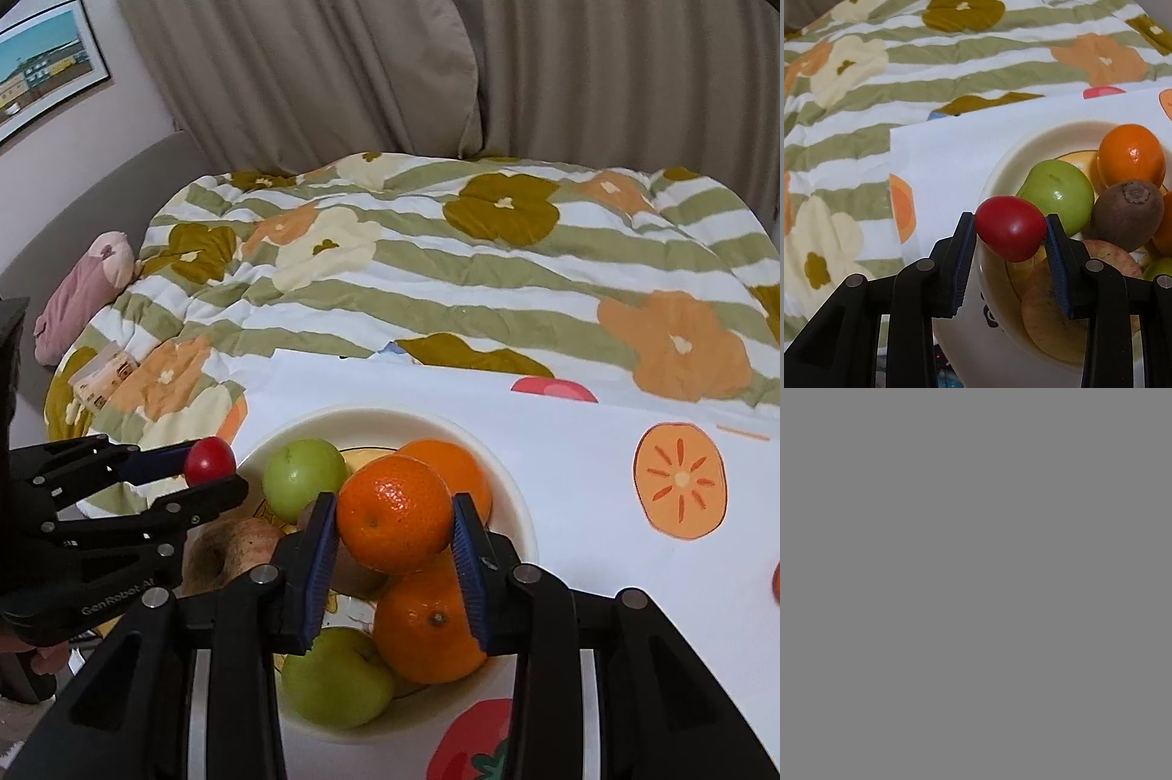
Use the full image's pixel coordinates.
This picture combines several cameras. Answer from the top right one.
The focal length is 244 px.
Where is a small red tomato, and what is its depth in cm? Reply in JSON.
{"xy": [1009, 228], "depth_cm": 10.4}
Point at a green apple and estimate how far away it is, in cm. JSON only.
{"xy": [1058, 194], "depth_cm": 14.3}
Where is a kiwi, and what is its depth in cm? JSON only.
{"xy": [1128, 214], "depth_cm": 12.7}
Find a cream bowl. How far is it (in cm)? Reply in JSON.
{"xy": [998, 170], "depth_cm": 16.8}
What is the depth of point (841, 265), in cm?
32.0
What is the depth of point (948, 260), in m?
0.081
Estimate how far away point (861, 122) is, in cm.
45.6
